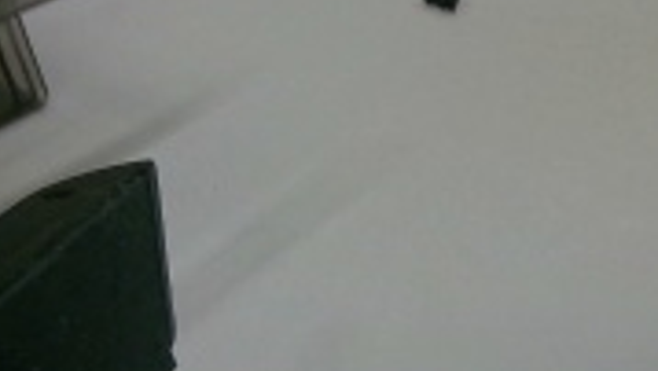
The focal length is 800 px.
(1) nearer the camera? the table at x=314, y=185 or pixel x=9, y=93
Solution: table at x=314, y=185
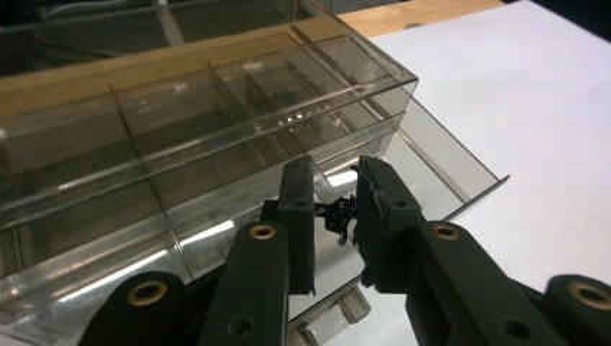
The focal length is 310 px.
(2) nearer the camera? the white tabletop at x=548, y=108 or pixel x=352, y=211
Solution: pixel x=352, y=211
